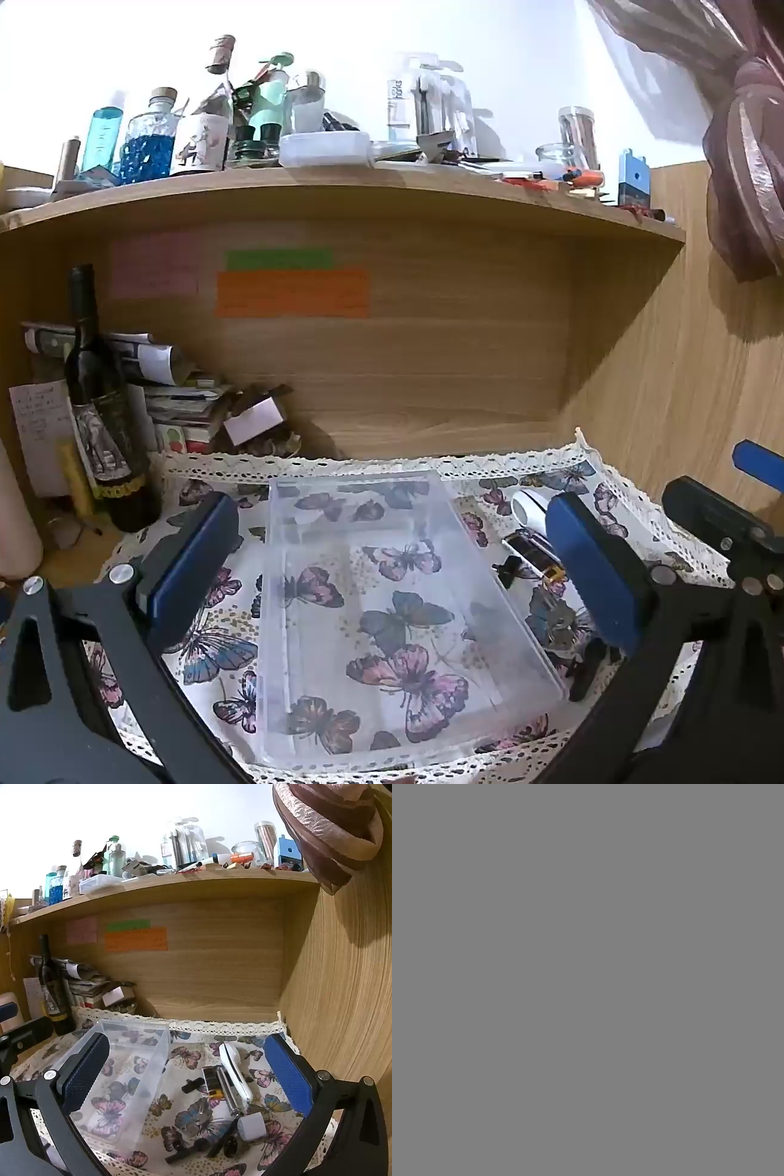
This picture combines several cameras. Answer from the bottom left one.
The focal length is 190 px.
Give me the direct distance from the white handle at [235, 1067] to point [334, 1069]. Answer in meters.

0.17 m

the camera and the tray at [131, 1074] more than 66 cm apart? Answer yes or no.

no

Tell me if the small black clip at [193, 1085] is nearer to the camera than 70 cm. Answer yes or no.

yes

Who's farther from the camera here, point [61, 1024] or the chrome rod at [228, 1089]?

point [61, 1024]

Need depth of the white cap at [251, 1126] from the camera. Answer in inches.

7 in

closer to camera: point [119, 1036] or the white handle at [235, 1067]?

the white handle at [235, 1067]

